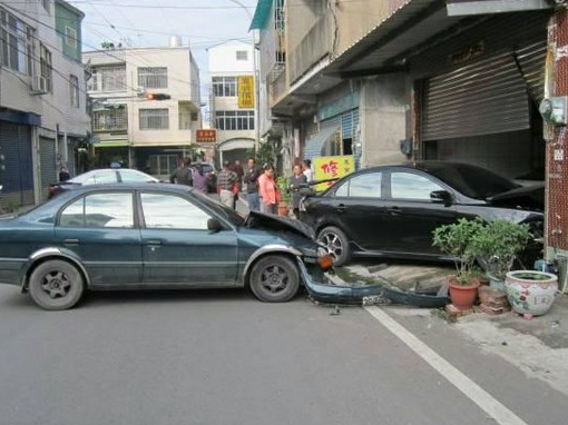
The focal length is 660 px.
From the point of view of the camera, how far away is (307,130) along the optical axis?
2747 cm

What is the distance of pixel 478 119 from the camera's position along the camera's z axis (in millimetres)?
10989

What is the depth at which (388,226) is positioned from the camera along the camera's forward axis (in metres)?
9.65

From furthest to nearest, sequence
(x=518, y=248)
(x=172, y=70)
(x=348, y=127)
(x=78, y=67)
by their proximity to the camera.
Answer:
(x=172, y=70) > (x=78, y=67) > (x=348, y=127) > (x=518, y=248)

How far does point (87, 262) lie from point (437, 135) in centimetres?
775

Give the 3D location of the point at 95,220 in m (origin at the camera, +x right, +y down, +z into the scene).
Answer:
(-2.21, 0.10, 7.81)

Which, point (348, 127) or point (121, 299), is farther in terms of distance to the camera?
point (348, 127)

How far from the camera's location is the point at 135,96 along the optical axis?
57.2m

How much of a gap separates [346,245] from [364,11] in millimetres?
9491

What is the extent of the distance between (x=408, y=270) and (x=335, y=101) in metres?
10.5

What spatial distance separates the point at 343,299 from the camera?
754 cm

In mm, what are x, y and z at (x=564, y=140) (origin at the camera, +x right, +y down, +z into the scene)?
(3217, -825, 7560)

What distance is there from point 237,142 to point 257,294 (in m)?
66.0

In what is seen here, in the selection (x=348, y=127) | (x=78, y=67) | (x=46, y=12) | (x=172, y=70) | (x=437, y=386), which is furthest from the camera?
(x=172, y=70)

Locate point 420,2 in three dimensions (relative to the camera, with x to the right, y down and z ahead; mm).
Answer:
(1884, -2898, 9095)

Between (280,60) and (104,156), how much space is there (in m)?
36.6

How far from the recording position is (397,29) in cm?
1128

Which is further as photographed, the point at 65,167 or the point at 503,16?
the point at 65,167

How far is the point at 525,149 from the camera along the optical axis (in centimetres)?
1336

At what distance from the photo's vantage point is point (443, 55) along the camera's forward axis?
12.0m

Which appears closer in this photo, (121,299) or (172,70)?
(121,299)

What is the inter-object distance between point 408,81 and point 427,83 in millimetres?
907

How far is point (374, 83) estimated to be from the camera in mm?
15490
